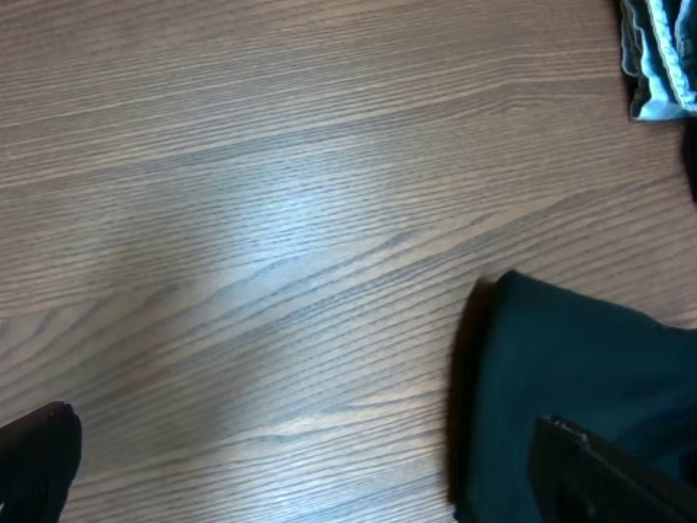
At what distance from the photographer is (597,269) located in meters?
0.42

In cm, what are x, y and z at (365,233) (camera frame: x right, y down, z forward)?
(1.2, -2.2, 37.1)

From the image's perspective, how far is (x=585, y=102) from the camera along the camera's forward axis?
424 millimetres

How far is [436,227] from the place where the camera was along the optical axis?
38.7 cm

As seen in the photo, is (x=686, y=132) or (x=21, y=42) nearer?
(x=21, y=42)

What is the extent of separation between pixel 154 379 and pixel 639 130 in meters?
0.46

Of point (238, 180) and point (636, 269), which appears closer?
point (238, 180)

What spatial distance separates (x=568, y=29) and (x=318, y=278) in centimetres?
30.6

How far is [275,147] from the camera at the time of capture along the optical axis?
355 mm

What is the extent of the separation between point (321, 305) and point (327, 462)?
0.394ft

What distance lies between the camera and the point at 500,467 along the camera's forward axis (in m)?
0.36

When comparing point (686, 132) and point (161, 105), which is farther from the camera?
point (686, 132)

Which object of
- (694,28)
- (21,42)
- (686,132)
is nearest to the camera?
(21,42)

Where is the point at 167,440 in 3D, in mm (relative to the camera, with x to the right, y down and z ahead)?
(-131, 130, 330)

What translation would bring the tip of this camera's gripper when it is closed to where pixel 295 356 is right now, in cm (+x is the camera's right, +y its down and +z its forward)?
(-3.2, 3.8, 26.1)

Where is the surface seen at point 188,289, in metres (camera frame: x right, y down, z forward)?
(-0.118, 0.021, 0.336)

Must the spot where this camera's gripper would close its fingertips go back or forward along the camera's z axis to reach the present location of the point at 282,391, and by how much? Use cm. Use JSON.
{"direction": "forward", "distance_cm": 25.7}

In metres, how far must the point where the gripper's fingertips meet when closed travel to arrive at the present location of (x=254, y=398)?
0.27

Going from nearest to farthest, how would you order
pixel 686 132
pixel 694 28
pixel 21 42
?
pixel 21 42
pixel 694 28
pixel 686 132

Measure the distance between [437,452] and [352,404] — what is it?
8.2 centimetres

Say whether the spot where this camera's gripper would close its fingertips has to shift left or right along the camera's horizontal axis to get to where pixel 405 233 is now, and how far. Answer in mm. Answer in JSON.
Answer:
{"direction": "right", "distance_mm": 54}

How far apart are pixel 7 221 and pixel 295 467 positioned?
272 mm

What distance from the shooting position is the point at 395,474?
0.37 meters

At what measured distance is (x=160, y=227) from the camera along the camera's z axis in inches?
13.09

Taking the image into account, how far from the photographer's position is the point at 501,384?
358 millimetres

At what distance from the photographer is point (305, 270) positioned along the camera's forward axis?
359 millimetres

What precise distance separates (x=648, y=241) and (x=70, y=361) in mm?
483
